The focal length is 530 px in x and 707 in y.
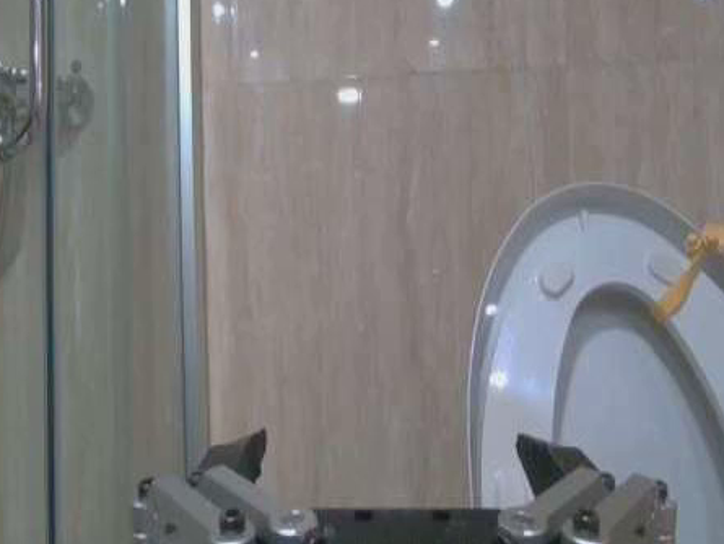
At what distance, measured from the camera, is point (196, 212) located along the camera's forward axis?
91.4cm

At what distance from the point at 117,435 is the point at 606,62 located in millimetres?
900

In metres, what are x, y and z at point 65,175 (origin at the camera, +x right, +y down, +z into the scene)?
(-0.313, -0.076, 0.562)

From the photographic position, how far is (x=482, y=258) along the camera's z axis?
91.5 cm

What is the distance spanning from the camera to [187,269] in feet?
2.919

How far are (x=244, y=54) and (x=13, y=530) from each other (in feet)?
2.257

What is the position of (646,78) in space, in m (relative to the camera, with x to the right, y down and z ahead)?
(0.504, -0.257, 0.932)

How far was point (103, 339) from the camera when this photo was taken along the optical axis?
2.095ft

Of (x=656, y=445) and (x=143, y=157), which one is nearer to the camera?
(x=656, y=445)

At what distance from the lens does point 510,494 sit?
0.554 m

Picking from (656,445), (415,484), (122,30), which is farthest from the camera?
(415,484)

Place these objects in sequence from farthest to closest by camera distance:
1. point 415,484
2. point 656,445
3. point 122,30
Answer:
point 415,484, point 122,30, point 656,445

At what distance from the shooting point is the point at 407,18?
0.957 m

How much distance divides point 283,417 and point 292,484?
0.083 metres

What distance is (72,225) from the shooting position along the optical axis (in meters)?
0.568

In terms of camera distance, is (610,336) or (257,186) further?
(257,186)

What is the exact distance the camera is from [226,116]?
0.954 meters

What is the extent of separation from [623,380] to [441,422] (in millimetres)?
321

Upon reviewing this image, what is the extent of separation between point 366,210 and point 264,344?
0.810 feet

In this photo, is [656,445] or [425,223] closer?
[656,445]

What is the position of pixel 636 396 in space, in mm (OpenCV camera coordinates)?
(333, 114, 635)

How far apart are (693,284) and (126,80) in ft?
2.491

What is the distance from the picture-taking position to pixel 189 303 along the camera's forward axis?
886 millimetres
